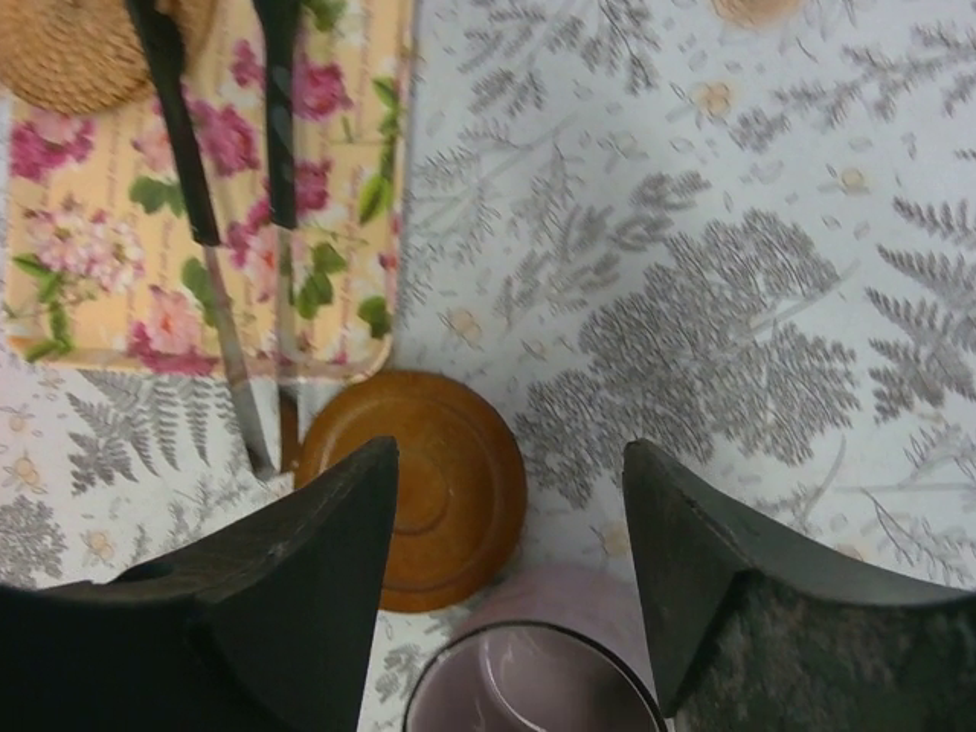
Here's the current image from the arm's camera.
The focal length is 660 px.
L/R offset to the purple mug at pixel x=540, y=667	0.013 meters to the right
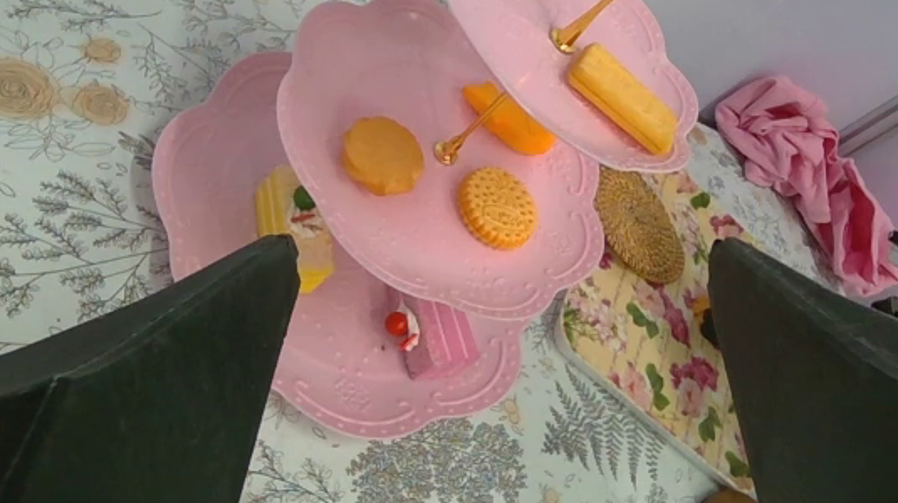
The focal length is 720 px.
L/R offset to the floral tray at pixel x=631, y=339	0.095 meters to the right
